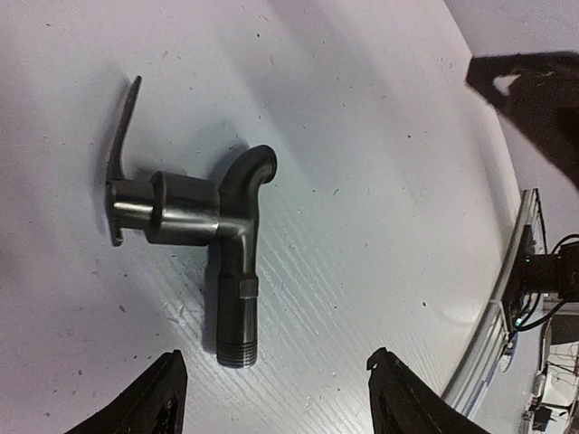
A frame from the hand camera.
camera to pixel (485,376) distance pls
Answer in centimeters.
30.4 cm
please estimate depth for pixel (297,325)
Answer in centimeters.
16.8 cm
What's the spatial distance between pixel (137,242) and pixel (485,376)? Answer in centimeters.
42.7 cm
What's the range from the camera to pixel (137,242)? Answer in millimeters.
127 mm
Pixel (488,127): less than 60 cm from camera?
Yes
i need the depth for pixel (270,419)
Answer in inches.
6.0 in
